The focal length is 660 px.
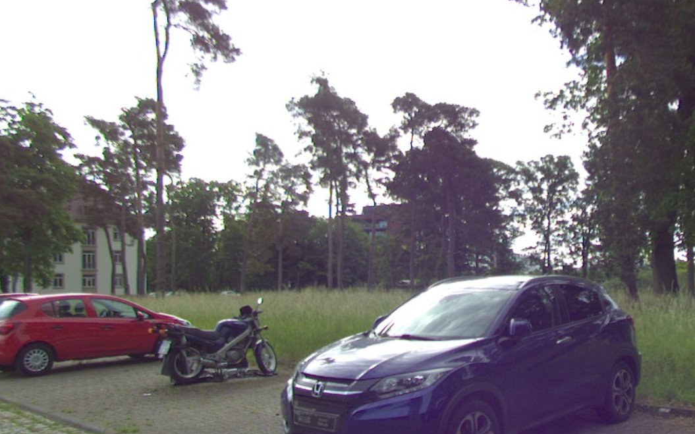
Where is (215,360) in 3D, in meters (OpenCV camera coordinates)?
(-2.06, 2.22, 10.68)

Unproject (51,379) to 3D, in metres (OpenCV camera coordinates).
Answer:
(-5.38, 2.95, 12.88)

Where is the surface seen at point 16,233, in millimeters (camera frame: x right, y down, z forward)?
(-28364, 1608, 62333)

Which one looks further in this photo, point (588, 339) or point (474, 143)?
point (474, 143)

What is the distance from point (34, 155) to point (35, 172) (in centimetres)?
223

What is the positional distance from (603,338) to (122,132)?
61.7m

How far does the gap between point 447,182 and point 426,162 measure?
3.35 m

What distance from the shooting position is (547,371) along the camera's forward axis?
550 cm

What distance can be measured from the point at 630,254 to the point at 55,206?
54.5 meters

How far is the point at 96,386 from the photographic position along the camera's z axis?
37.7ft

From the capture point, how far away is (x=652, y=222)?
22.4 metres

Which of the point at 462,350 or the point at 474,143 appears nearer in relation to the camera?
the point at 462,350

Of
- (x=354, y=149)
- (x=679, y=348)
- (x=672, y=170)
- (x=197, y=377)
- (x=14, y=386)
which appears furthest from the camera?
(x=354, y=149)

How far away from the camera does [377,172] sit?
79.1 metres

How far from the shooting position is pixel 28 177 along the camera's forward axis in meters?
61.9

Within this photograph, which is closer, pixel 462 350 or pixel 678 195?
pixel 462 350

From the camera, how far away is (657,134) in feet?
77.4

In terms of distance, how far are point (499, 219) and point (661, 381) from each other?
52860mm

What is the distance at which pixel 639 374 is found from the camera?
22.0 feet

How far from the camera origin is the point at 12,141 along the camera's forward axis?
2535 inches

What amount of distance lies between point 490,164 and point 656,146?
119ft

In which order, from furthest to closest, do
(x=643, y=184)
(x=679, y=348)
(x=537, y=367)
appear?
1. (x=643, y=184)
2. (x=679, y=348)
3. (x=537, y=367)

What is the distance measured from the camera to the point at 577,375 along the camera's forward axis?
230 inches
